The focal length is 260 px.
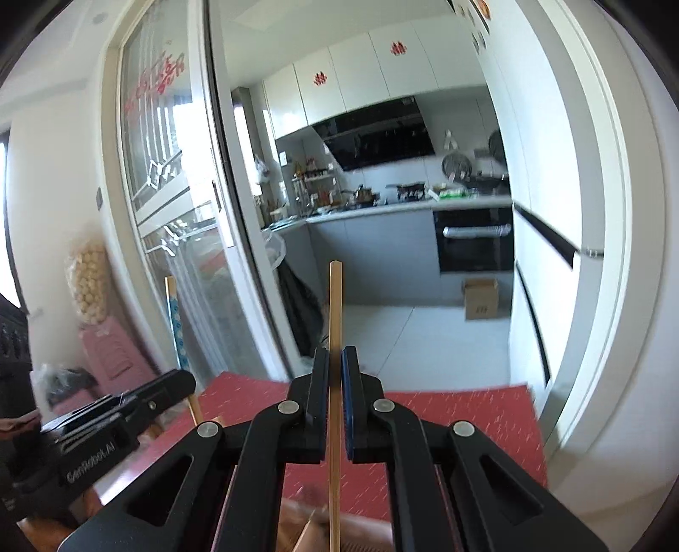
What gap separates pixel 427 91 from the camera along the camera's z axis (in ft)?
4.330

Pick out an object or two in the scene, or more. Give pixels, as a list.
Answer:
- plain wooden chopstick [335,382]

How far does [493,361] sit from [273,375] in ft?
3.745

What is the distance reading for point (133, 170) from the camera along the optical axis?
2.317ft

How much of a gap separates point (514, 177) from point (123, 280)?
1766mm

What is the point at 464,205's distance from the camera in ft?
4.765

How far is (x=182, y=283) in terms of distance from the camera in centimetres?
74.4

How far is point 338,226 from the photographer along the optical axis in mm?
1986

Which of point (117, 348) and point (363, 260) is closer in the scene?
point (117, 348)

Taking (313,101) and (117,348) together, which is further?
(313,101)

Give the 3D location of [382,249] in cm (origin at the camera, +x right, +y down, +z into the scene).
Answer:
(36.6, -29.5, 187.0)

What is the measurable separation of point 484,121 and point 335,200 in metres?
1.527

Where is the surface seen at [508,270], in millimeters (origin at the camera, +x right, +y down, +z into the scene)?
(1179, -129, 1462)

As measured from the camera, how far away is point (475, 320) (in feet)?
5.079

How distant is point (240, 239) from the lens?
502 millimetres

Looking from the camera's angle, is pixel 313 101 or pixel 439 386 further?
pixel 313 101

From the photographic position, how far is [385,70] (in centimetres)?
135.8

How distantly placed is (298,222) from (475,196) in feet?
4.454
